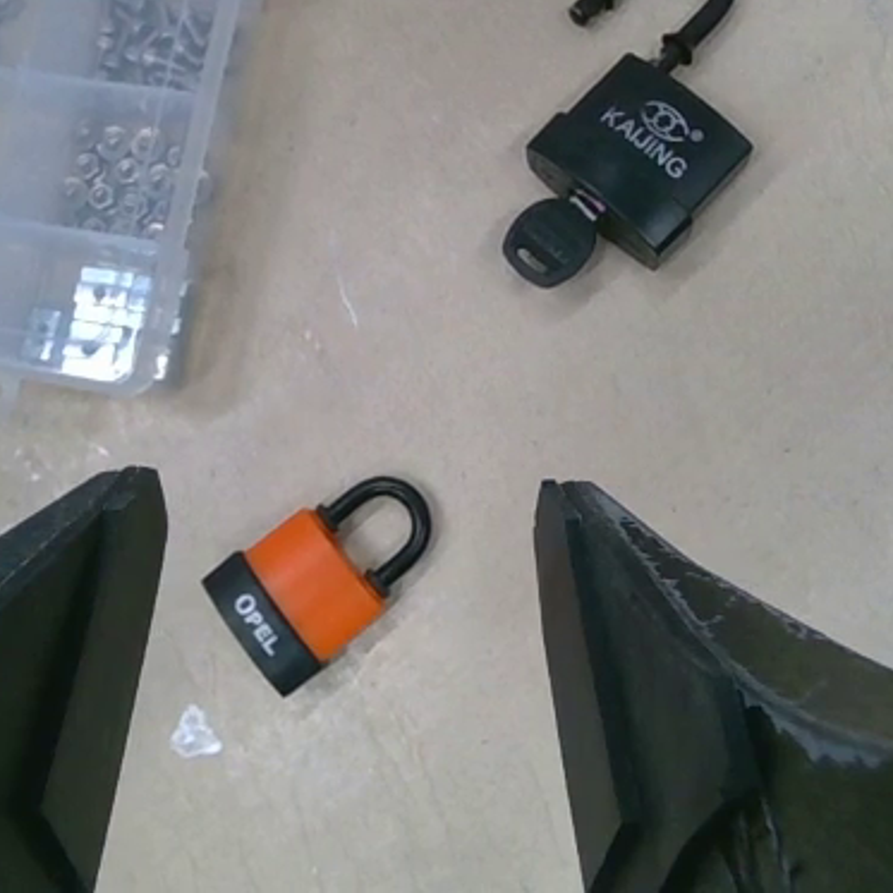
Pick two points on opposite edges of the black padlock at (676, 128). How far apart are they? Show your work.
Physical span ≈ 5.5 cm
Edge pixels: (582, 99), (751, 152)
Apparent span = √((751 - 582)² + (152 - 99)²) = 177 px
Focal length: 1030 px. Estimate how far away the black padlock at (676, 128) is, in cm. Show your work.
Distance from the camera = focal length × physical span / apparent span = 1030 × 5.5 / 177 = 32.0 cm
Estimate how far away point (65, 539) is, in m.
0.109
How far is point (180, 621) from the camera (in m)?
0.346
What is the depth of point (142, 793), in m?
0.338
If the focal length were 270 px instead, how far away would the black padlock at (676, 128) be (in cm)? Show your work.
Distance from the camera = focal length × physical span / apparent span = 270 × 5.5 / 177 = 8.4 cm
